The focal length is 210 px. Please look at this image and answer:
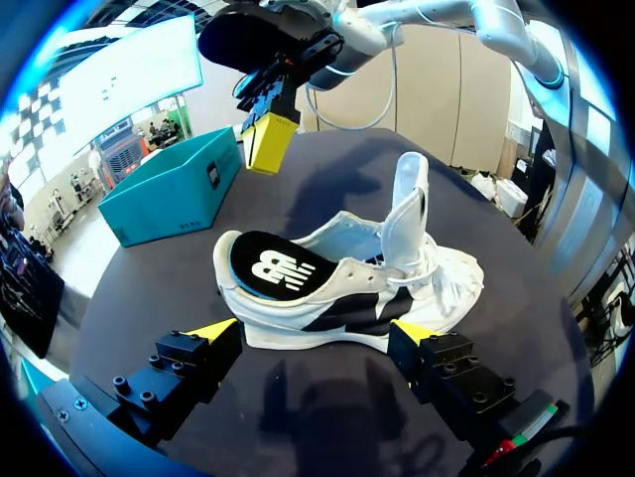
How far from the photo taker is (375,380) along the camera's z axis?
0.170 metres

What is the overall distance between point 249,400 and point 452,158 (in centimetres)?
283.5

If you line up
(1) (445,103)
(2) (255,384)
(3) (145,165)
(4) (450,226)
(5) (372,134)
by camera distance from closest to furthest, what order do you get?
(2) (255,384) < (4) (450,226) < (3) (145,165) < (5) (372,134) < (1) (445,103)

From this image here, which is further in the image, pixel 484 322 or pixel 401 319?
pixel 484 322

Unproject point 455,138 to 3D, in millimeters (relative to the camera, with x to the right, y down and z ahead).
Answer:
(1656, -1235, 1841)

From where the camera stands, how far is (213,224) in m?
0.394

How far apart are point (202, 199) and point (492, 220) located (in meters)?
0.593

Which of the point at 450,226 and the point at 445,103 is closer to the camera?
the point at 450,226

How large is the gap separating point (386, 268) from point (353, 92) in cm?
214.4

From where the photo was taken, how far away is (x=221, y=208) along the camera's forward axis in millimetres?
436

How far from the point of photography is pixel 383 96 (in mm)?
1629

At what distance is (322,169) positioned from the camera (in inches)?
20.91

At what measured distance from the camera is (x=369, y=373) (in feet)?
0.578

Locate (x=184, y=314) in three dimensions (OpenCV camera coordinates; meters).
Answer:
(-0.184, 0.100, 0.241)

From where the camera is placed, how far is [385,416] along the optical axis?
13.9cm

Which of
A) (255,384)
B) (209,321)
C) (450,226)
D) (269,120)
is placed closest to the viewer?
(269,120)

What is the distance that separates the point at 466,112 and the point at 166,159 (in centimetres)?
276.3

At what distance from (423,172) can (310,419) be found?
220mm

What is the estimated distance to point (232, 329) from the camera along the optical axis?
0.299 feet

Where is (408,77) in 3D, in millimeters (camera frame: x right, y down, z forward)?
(913, -1636, 1429)

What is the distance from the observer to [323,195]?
42.8 cm

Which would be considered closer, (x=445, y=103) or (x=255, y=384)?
(x=255, y=384)

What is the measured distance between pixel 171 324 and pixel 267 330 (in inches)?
6.38
